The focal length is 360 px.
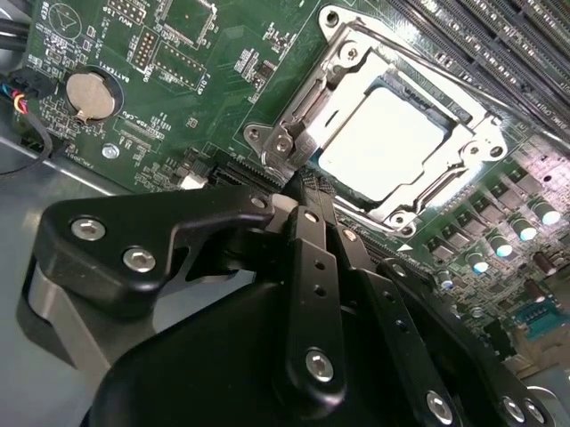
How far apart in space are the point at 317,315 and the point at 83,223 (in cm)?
5.1

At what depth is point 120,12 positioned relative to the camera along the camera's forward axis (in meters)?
0.134

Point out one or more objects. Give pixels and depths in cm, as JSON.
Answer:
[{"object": "round silver coin battery", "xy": [92, 97], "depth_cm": 14.7}, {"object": "cpu cover", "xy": [472, 133], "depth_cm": 14.9}]

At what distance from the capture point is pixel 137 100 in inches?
6.03

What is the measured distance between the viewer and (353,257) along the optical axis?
0.111 meters

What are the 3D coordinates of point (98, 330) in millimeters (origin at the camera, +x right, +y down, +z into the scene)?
(-34, 22, 65)

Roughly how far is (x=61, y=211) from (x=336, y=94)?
0.349 feet

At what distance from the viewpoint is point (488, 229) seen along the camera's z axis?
0.602 feet

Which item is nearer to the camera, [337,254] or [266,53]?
[337,254]

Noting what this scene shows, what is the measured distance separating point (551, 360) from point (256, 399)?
0.725 feet

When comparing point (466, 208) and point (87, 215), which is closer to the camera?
point (87, 215)

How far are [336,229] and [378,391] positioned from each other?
0.062 m

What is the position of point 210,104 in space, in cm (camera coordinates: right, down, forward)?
(-3.1, -4.6, 15.2)

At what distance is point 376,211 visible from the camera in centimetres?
17.3

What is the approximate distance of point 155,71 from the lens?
14.6cm

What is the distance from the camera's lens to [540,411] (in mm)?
80

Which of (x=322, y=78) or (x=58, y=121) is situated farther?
(x=58, y=121)

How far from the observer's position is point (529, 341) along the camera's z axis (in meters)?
0.215
